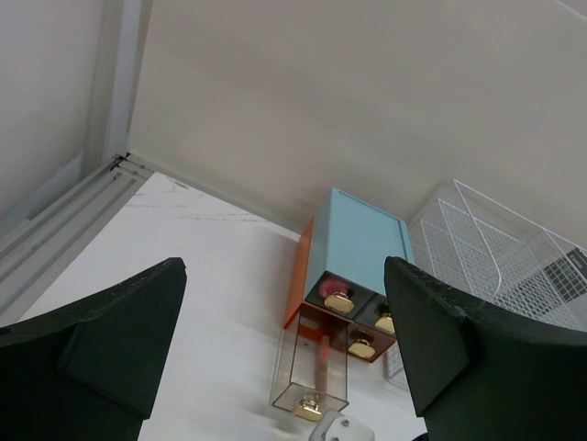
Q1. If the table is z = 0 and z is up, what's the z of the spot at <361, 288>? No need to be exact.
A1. The spot at <361, 288> is 140 mm above the table.

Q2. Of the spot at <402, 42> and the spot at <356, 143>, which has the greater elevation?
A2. Of the spot at <402, 42> and the spot at <356, 143>, the spot at <402, 42> is higher.

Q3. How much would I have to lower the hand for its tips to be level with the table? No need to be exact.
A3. The fingertips are 343 mm off the table.

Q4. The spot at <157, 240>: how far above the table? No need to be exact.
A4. The spot at <157, 240> is 0 mm above the table.

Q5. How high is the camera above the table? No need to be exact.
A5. The camera is 441 mm above the table.

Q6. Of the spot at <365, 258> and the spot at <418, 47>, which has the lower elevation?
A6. Of the spot at <365, 258> and the spot at <418, 47>, the spot at <365, 258> is lower.

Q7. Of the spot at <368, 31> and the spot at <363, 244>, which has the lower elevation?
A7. The one that's lower is the spot at <363, 244>.

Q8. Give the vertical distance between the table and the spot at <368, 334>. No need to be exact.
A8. The spot at <368, 334> is 62 mm above the table.

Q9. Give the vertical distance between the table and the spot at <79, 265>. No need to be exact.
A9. Measured up from the table, the spot at <79, 265> is at 0 mm.

